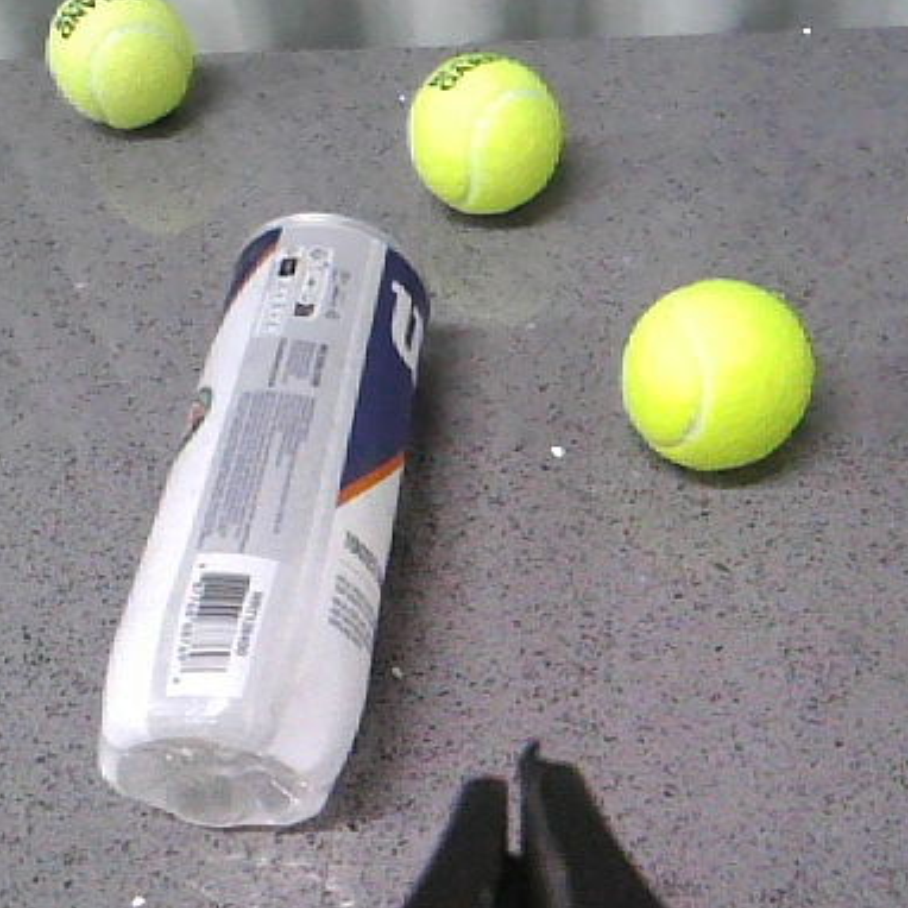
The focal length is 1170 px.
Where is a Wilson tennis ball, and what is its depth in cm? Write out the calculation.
Position in the image: (120, 53)
Edges: (48, 61), (193, 61)
Size in the image = 193 − 48 = 145 px
Real size ≈ 6.8 cm
Distance = focal length × real size ÷ size in the image = 1170 × 6.8 ÷ 145 = 54.9 cm
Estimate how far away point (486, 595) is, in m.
0.406
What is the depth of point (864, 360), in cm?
46.9
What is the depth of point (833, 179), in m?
0.548
